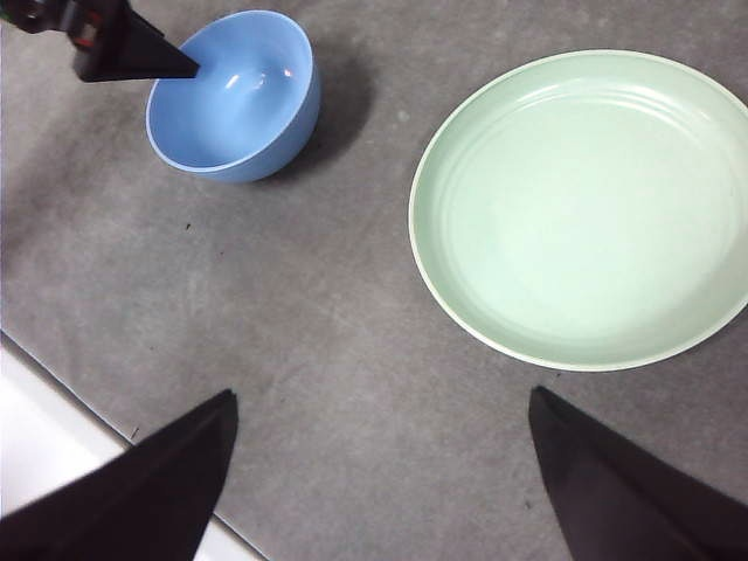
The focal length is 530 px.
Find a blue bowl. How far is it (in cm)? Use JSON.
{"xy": [231, 123], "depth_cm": 43.1}
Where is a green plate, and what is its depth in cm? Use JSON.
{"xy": [577, 216], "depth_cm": 32.1}
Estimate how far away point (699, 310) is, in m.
0.273
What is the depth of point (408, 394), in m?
0.321
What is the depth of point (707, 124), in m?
0.305
